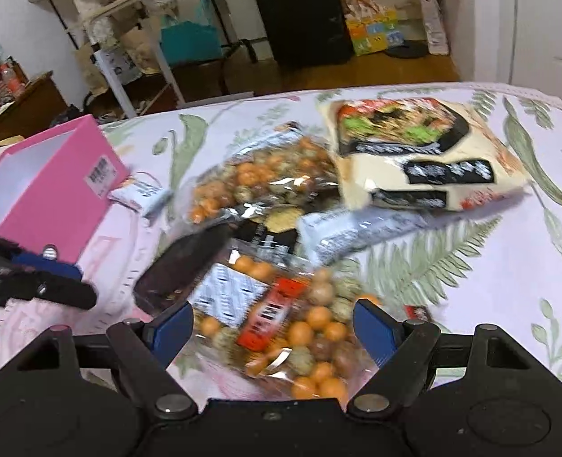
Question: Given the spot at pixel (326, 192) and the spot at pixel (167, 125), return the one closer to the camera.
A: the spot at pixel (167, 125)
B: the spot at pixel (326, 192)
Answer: B

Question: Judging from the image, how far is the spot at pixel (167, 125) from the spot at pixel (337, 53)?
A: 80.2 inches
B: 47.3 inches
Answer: B

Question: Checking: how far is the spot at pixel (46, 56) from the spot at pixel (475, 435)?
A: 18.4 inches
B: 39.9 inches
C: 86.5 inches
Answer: C

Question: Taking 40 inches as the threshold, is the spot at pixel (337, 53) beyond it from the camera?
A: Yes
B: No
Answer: A

